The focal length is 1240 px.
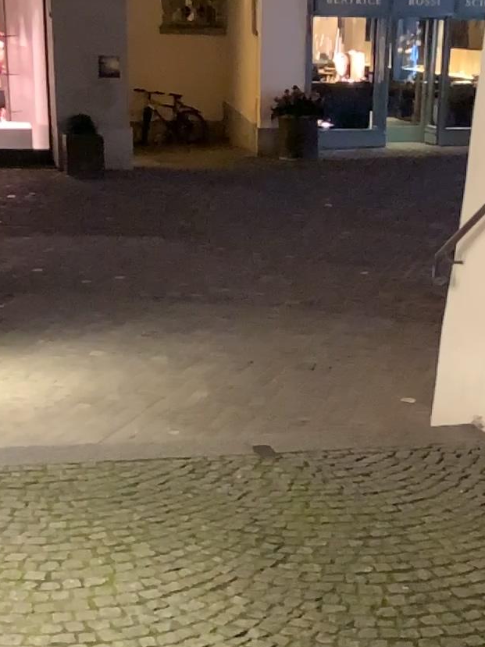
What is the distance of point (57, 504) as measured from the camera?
3.93m

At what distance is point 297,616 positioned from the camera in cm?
309

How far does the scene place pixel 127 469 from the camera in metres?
4.31

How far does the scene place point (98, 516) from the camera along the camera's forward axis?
3.83 m

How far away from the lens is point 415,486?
4.12 m
